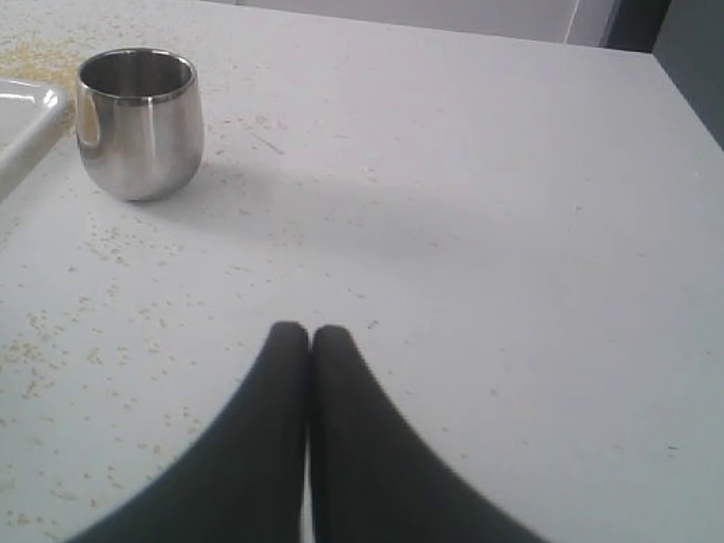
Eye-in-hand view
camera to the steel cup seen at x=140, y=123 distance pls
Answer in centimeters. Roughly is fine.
It's about 39 centimeters away.
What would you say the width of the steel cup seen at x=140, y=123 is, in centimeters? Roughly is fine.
I'd put it at 7 centimeters.
